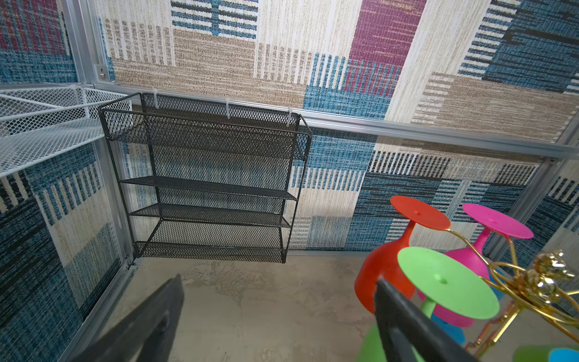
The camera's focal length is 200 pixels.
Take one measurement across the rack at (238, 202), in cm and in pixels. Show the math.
Actual size ~ 45.6 cm
Opposite edges: (115, 173), (302, 181)
Size in the image = sqrt((302 - 115)**2 + (181 - 173)**2) = 187 px
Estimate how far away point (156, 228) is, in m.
0.509
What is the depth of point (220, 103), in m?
0.415
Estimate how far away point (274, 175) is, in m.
0.545
